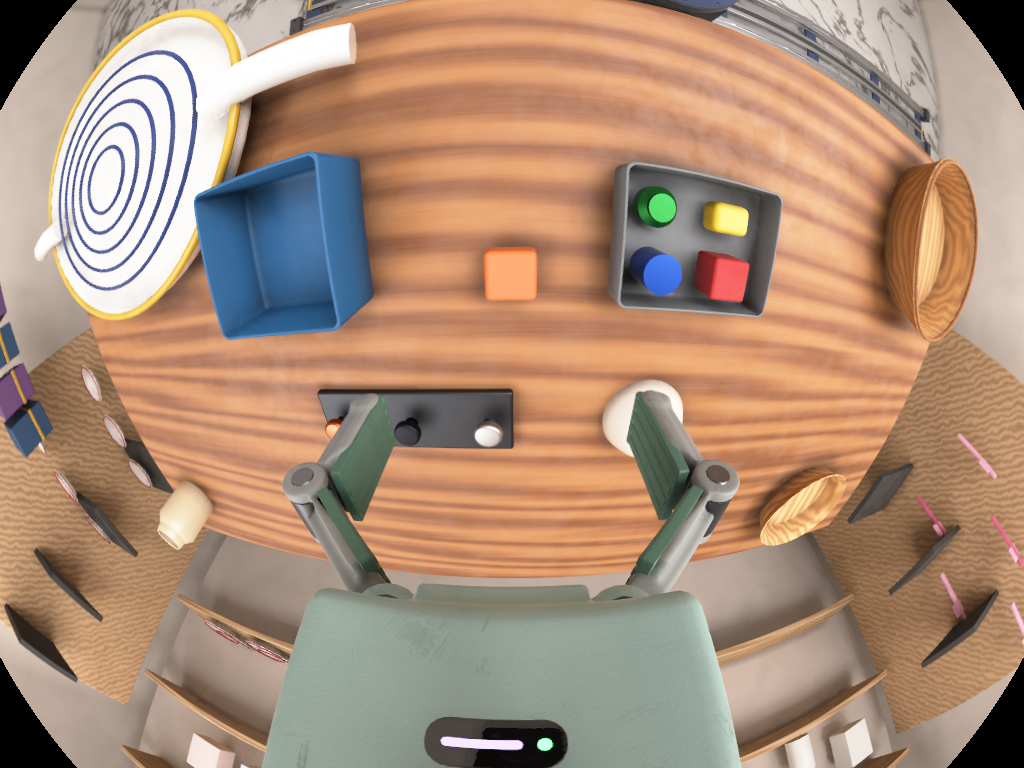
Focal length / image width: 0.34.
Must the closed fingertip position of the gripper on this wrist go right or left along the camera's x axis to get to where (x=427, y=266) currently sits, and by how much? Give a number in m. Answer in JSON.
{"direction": "left", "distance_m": 0.087}

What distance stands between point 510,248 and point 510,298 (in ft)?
0.16

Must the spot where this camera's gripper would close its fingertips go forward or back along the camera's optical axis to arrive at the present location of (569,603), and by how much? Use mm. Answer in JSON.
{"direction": "back", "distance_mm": 85}

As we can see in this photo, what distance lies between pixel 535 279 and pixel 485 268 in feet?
0.16

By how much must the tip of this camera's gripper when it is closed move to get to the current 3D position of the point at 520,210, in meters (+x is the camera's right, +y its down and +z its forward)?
(0.009, -0.183, 0.177)

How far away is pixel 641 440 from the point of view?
0.12m

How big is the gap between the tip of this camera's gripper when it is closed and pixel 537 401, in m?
0.29

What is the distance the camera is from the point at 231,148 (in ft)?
0.70

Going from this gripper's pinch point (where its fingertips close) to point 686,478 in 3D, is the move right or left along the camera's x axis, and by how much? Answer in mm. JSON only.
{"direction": "right", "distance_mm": 53}

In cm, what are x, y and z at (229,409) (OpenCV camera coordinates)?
(-46.7, 4.2, 44.6)

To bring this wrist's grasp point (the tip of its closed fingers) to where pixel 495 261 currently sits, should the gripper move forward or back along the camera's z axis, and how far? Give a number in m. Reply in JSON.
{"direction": "forward", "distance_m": 0.174}

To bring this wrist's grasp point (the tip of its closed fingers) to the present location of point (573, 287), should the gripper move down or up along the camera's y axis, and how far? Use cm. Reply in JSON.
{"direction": "up", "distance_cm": 11.4}

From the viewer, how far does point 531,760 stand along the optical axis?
1.03 inches

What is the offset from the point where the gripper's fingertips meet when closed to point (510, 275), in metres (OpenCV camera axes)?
(-0.001, -0.115, 0.181)

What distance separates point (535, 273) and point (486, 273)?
46 millimetres

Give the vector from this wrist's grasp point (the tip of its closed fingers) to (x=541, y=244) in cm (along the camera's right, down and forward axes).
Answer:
(3.0, -15.3, 19.5)

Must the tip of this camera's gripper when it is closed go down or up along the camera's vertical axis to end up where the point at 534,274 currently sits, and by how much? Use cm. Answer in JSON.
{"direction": "up", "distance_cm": 11.6}

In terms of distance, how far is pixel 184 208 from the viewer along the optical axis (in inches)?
10.71

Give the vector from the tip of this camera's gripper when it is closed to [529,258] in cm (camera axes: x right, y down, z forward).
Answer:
(1.7, -12.9, 17.2)

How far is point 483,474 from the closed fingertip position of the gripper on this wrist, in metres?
0.38
